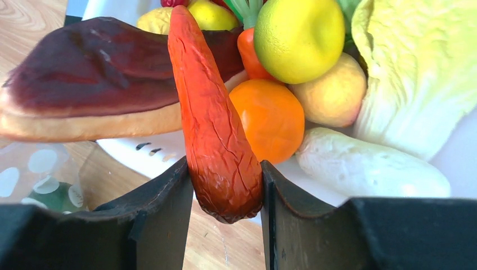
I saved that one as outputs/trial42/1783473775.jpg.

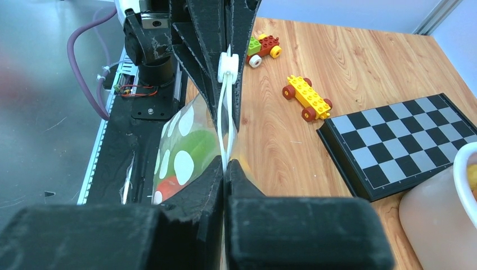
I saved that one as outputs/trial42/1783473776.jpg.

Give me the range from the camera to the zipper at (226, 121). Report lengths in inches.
5.6
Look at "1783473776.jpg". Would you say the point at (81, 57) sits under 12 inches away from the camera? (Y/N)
N.
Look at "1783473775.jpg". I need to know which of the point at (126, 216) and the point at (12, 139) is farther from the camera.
point at (12, 139)
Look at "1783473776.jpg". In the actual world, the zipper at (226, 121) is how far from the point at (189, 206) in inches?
2.9
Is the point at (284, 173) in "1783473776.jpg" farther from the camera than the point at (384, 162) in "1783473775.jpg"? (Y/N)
Y.
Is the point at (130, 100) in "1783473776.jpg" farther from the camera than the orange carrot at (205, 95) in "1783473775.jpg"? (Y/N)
Y.
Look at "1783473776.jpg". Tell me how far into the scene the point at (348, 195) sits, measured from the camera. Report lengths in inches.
16.2
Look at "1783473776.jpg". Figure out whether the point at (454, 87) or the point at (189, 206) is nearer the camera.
point at (189, 206)
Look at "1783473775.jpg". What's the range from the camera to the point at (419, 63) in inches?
6.0
